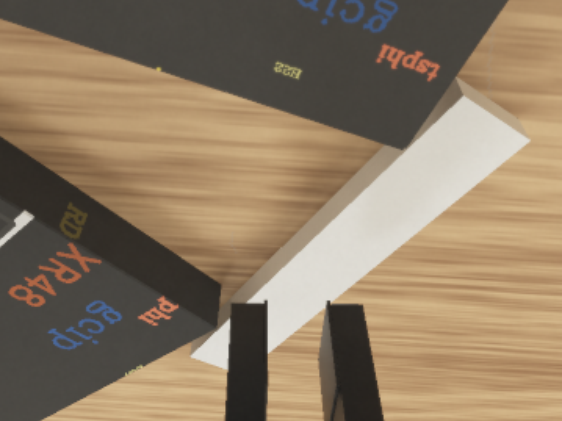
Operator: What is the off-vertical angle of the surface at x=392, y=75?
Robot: roughly 90°
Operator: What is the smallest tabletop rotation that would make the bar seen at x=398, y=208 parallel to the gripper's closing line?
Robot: roughly 59°
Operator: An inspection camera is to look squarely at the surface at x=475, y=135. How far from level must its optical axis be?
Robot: roughly 90°
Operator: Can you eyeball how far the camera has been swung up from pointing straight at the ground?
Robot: roughly 44°
